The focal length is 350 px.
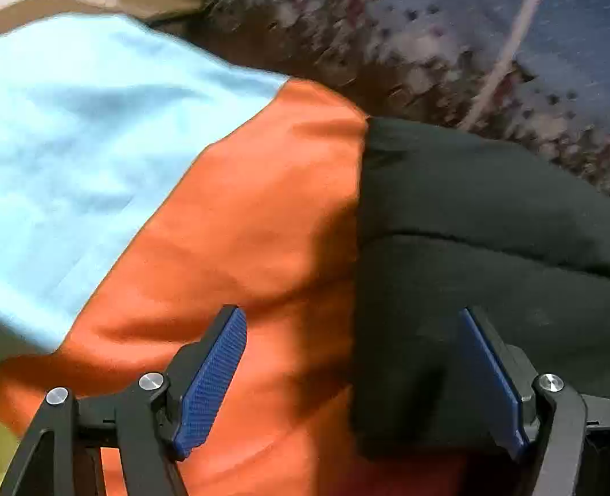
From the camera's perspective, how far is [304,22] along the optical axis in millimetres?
736

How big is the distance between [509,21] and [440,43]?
0.548 ft

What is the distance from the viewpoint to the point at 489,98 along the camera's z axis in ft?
2.203

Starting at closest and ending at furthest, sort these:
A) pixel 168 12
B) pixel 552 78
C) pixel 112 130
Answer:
pixel 112 130 < pixel 552 78 < pixel 168 12

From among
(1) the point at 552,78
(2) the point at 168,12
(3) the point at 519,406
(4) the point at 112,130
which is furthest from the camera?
(2) the point at 168,12

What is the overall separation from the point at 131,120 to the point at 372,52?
0.644 m

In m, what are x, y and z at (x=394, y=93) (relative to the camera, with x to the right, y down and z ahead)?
(0.205, -0.365, 0.760)

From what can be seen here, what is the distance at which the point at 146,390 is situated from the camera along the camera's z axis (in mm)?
77

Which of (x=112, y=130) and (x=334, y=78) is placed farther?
(x=334, y=78)

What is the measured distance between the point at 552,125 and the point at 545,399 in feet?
2.795

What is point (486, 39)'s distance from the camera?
0.586 metres

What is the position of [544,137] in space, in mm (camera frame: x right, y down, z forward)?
(574, -260, 682)

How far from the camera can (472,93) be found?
0.680 m

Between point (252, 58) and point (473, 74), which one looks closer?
point (473, 74)

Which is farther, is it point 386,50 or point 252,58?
point 252,58

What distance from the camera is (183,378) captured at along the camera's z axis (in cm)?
8.4

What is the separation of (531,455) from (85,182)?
28.0cm

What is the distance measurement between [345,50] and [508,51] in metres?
0.382

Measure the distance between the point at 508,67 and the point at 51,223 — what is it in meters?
0.829

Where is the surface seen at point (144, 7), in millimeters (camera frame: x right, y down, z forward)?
(-495, -673, 776)

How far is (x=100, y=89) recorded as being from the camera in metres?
0.256

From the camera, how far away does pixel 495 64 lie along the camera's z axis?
0.613 meters

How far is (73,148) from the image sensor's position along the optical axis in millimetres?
221
